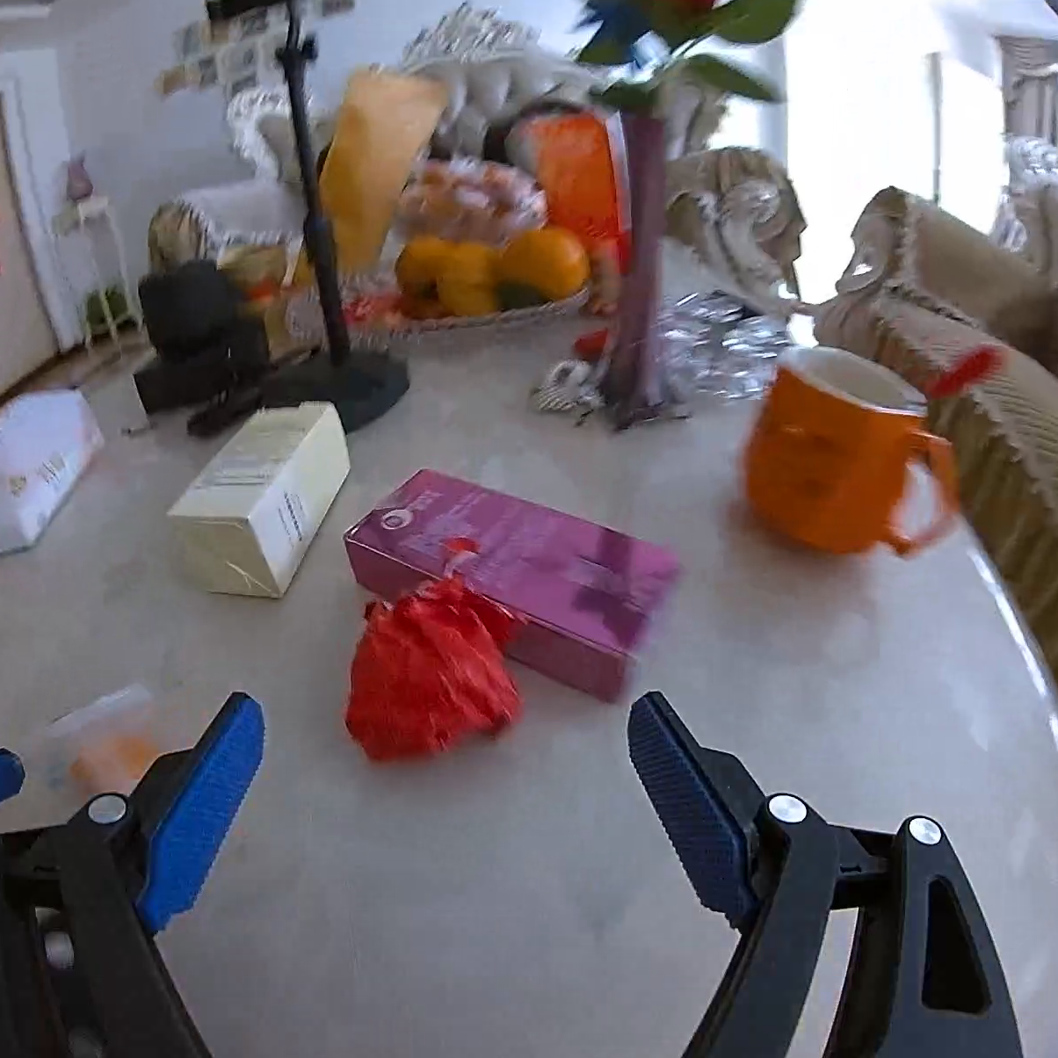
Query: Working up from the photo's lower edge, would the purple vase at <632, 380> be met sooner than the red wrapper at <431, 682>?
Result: no
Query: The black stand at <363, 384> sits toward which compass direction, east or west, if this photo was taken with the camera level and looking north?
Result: west
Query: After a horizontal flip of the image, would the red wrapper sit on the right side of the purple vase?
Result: yes
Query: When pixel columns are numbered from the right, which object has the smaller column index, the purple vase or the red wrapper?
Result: the purple vase
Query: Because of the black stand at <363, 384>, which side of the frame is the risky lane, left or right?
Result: left
